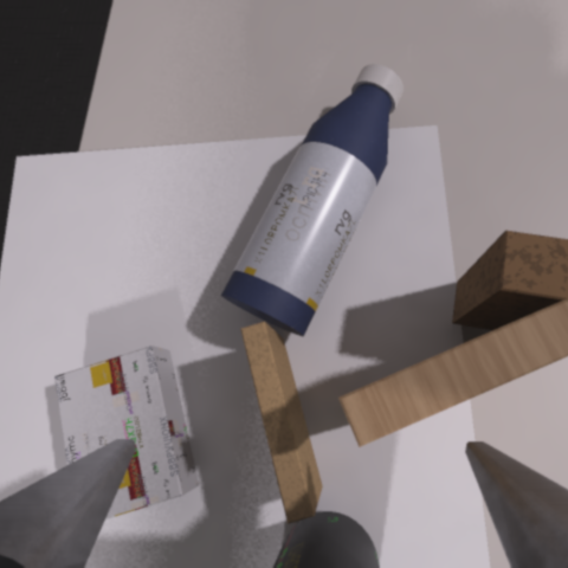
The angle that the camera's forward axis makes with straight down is 16°.
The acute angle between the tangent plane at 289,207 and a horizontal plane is 18°.
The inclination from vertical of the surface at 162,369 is 1°.
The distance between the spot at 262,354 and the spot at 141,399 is 85 mm.
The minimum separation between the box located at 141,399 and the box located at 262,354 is 57 mm.
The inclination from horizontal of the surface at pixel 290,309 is 41°.
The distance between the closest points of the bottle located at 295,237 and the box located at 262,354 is 5 mm.
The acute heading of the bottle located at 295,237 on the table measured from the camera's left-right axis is 63°.
